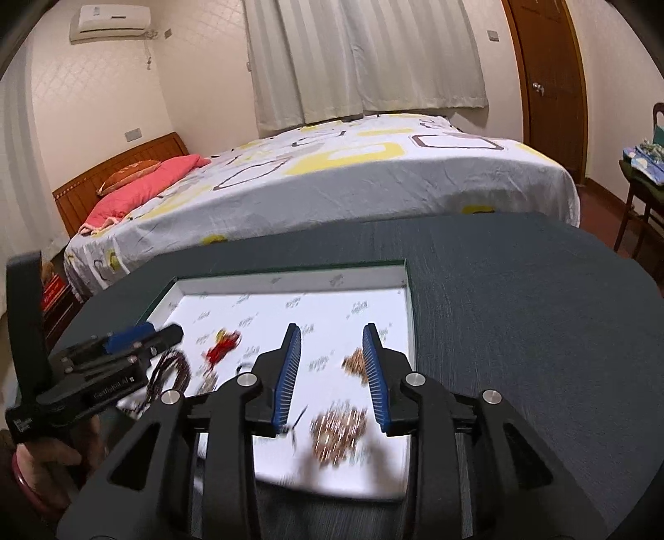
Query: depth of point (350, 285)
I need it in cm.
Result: About 27.8 cm.
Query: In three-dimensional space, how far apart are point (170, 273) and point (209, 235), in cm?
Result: About 14.2 cm.
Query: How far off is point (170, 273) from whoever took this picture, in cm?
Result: About 46.2 cm.
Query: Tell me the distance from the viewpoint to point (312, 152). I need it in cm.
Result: About 68.4 cm.
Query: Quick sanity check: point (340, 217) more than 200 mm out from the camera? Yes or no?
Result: Yes.
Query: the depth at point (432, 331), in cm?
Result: About 21.9 cm.
